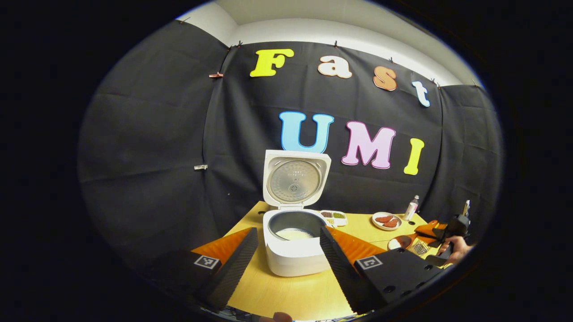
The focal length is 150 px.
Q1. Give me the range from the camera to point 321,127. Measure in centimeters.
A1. approx. 81.1 cm

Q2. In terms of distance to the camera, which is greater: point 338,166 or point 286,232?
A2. point 338,166

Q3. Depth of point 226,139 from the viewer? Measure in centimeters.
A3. approx. 87.9 cm

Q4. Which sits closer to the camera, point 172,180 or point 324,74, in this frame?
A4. point 172,180

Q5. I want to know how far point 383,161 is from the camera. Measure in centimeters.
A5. approx. 78.4 cm

